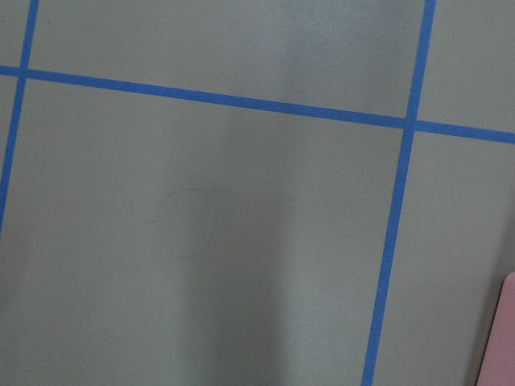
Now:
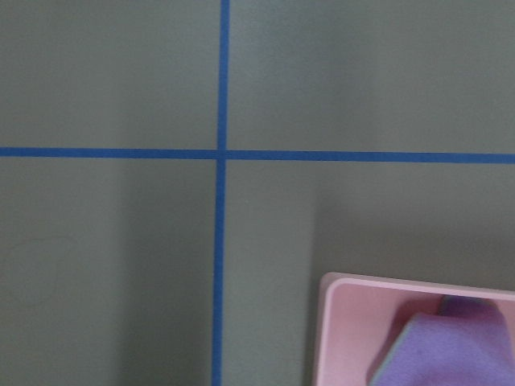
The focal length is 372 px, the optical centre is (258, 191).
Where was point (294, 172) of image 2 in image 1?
[493, 155]
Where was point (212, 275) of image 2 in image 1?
[381, 255]
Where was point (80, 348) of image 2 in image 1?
[229, 307]
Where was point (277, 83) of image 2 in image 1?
[487, 50]
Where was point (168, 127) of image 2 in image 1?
[353, 86]
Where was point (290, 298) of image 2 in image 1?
[466, 294]
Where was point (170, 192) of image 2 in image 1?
[347, 159]
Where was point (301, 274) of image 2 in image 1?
[482, 270]
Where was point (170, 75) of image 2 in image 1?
[363, 28]
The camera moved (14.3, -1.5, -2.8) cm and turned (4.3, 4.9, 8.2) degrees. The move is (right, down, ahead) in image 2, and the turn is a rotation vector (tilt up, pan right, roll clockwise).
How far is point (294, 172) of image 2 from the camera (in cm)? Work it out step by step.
Match in image 1: (493, 155)
Lens distortion: small
Corrected for the turn = (493, 155) rotated by (-4.3, -4.9, -8.2) degrees = (444, 155)
Shift in x = 444 - 294 = 150 px
Pixels from centre = 444 - 258 = 186 px
Depth = (focal length · move right - pixels from centre · move ahead) / shift = (372 · 14.3 - 186 · (-2.8)) / 150 = (5319.6 - (-520.8)) / 150 = 5840.4 / 150 = 38.9 cm
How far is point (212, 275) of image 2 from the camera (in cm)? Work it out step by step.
Match in image 1: (381, 255)
Lens distortion: small
Corrected for the turn = (381, 255) rotated by (-4.3, -4.9, -8.2) degrees = (358, 266)
Shift in x = 358 - 212 = 146 px
Pixels from centre = 358 - 258 = 100 px
Depth = (focal length · move right - pixels from centre · move ahead) / shift = (372 · 14.3 - 100 · (-2.8)) / 146 = (5319.6 - (-280)) / 146 = 5599.6 / 146 = 38.4 cm
